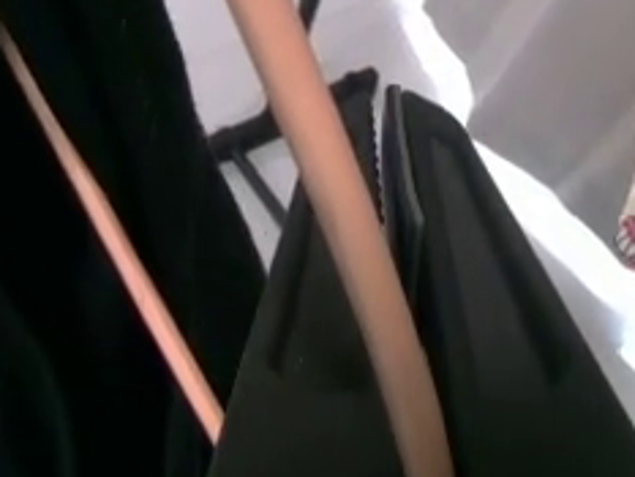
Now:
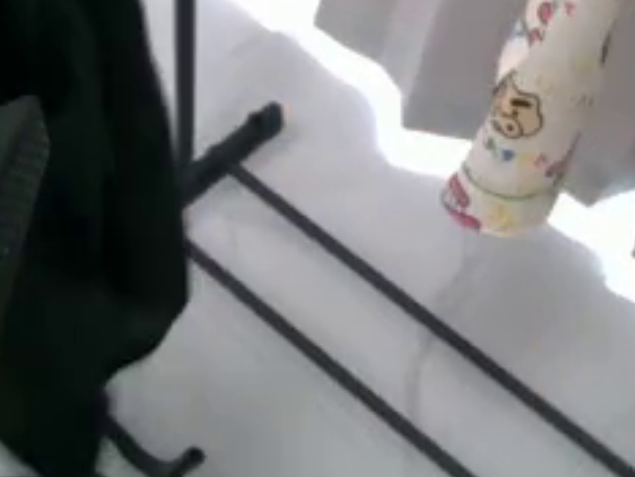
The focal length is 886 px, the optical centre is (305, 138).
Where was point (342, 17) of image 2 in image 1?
[451, 5]
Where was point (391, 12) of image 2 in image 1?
[500, 12]
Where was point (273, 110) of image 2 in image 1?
[369, 75]
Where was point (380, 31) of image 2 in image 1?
[483, 28]
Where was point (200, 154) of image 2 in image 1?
hidden
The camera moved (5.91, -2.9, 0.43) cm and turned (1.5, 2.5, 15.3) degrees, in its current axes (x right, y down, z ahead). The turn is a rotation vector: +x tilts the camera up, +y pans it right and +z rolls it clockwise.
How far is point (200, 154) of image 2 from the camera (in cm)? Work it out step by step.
In image 1: hidden, so can't triangulate
Depth by eye ≈ 134.6 cm
